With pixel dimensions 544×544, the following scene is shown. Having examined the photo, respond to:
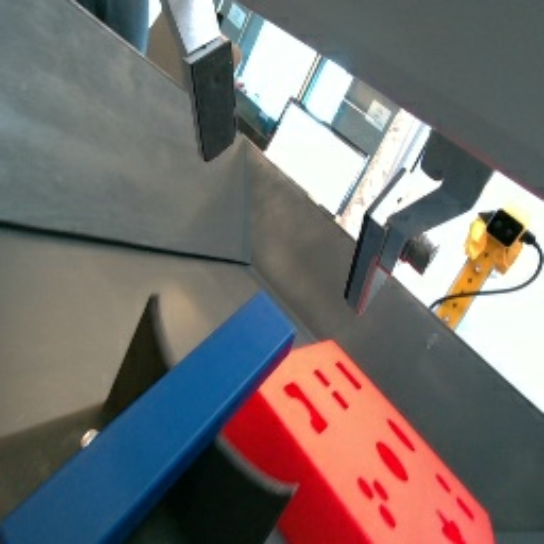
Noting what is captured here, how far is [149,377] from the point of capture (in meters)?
0.20

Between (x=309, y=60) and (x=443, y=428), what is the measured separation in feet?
12.90

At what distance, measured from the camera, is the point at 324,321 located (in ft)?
1.93

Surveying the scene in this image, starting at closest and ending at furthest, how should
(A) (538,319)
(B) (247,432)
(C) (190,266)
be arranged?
(B) (247,432) → (C) (190,266) → (A) (538,319)

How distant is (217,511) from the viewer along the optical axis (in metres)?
0.18

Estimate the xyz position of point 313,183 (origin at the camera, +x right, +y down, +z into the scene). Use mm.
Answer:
(353, -491, 2464)

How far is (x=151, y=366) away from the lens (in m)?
0.20

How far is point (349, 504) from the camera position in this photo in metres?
0.23

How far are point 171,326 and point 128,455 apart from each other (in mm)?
201

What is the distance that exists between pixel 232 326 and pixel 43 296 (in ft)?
0.56

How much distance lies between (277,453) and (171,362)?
103 millimetres

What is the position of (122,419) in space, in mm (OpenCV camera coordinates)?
(-69, 53, 157)

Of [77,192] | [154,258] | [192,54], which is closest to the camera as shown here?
[192,54]

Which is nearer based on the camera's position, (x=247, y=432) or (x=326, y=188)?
(x=247, y=432)

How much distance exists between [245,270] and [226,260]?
43 millimetres

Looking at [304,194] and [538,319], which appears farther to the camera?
[538,319]

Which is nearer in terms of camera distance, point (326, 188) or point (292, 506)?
point (292, 506)

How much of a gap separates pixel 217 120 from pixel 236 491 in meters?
0.14

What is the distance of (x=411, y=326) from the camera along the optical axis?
543mm

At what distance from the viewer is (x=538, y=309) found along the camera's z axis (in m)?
2.17

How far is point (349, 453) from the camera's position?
27.4 cm

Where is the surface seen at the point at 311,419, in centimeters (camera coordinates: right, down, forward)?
(4.0, 9.9, 29.4)

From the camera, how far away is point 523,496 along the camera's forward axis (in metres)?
0.46
